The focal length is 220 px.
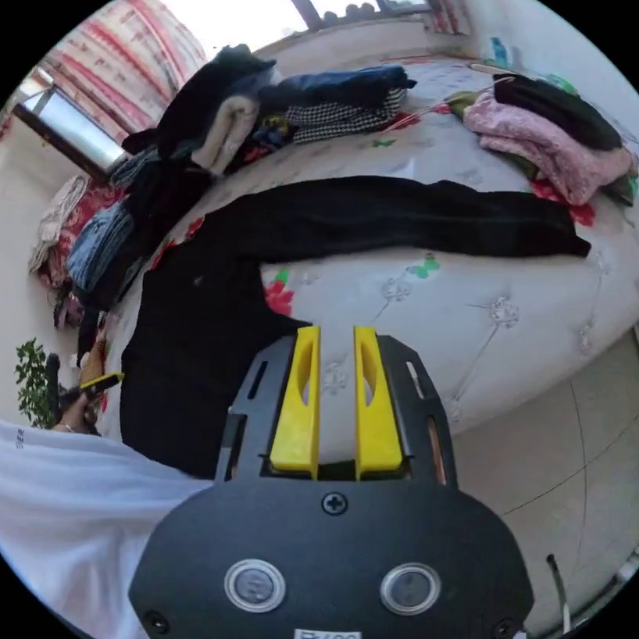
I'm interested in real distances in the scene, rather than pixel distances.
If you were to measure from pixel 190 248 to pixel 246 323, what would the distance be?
16.31 inches

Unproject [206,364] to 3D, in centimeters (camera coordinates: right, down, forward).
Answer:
(-20.7, 7.9, 36.7)

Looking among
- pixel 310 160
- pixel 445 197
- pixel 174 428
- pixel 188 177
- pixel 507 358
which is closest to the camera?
pixel 507 358

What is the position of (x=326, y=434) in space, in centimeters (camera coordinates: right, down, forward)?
(0.8, 14.2, 24.9)

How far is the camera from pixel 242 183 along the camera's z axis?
636mm

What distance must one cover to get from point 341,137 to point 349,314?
0.57 meters

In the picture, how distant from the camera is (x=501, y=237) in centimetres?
21.8

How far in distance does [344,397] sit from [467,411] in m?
0.15

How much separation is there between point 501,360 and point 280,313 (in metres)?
0.31

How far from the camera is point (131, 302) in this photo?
732 millimetres

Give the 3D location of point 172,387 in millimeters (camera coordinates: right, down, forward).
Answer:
(-316, 140, 395)

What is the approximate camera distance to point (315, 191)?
0.41m

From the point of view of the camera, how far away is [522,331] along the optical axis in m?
0.19

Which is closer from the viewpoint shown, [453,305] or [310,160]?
[453,305]

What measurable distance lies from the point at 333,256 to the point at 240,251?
0.21 meters

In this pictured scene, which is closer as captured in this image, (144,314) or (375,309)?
(375,309)

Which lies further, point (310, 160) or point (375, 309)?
point (310, 160)

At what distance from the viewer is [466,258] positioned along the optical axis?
253mm

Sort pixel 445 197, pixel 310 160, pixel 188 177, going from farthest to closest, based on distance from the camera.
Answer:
pixel 188 177, pixel 310 160, pixel 445 197

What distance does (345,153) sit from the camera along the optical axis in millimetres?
466

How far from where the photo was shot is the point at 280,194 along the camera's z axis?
460mm

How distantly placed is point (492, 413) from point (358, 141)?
0.66 m

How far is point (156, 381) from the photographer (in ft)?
1.40
